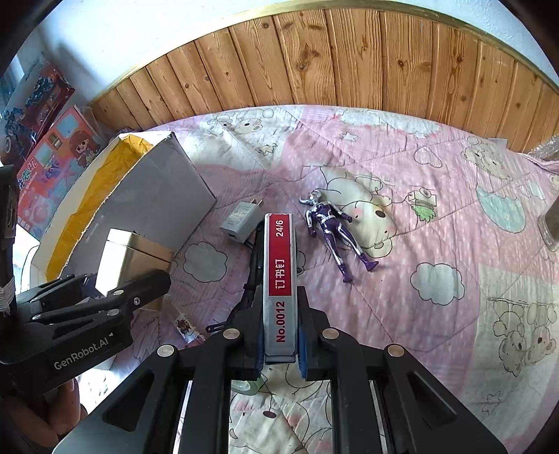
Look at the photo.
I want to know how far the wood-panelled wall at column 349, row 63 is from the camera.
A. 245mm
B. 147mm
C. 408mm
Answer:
A
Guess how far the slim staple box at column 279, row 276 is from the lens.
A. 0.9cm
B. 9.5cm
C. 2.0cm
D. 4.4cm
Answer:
B
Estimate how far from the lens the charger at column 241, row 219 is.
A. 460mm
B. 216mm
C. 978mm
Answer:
B
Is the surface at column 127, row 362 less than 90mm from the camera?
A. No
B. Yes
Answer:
A
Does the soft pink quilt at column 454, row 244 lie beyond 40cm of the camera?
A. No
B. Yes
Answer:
A
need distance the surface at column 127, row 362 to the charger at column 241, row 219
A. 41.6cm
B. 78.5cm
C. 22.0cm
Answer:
C
